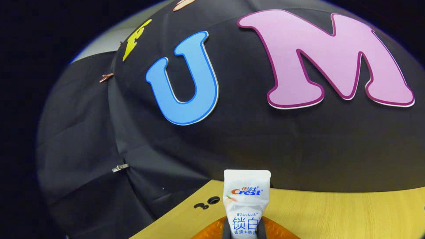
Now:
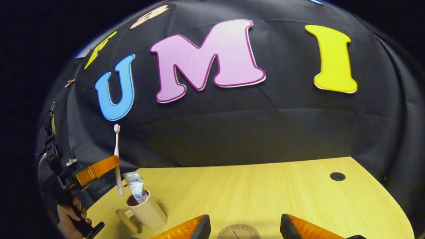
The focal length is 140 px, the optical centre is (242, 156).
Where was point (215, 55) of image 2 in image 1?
[361, 54]
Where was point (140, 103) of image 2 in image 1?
[231, 104]
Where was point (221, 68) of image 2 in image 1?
[374, 75]
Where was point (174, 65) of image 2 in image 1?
[297, 50]
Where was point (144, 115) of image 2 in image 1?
[240, 123]
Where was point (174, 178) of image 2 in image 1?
[273, 208]
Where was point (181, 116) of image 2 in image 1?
[308, 133]
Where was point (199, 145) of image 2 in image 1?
[318, 173]
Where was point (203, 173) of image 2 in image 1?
[312, 205]
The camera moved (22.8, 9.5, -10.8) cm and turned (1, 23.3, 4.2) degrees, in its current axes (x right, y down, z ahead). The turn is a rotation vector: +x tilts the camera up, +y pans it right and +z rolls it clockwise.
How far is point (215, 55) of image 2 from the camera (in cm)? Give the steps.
In image 1: (361, 54)
Lens distortion: too large to triangulate
Depth by eye ≈ 30.2 cm
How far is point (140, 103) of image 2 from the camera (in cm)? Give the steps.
In image 1: (231, 104)
Lens distortion: too large to triangulate
Depth by eye ≈ 39.7 cm
